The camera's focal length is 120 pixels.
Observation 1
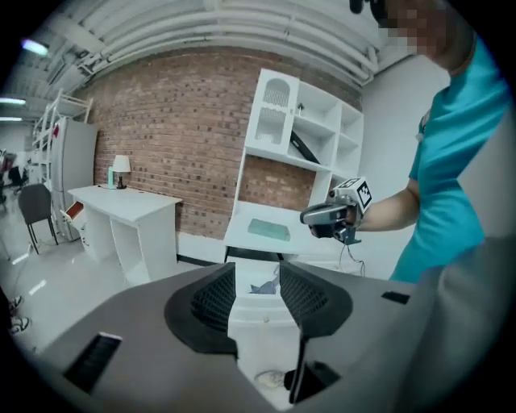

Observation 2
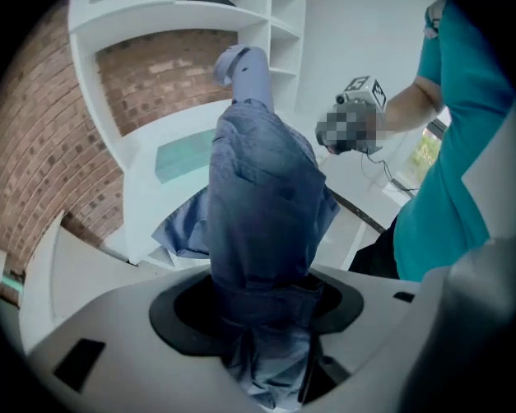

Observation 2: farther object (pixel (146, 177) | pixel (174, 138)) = Pixel (174, 138)
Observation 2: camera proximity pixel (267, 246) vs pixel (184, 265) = Pixel (267, 246)
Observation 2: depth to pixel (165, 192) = 0.25 m
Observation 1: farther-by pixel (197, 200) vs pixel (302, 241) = 0.42 m
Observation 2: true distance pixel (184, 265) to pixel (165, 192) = 0.19 m
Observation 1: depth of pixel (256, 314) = 0.33 m
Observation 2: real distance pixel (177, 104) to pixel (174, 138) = 0.28 m
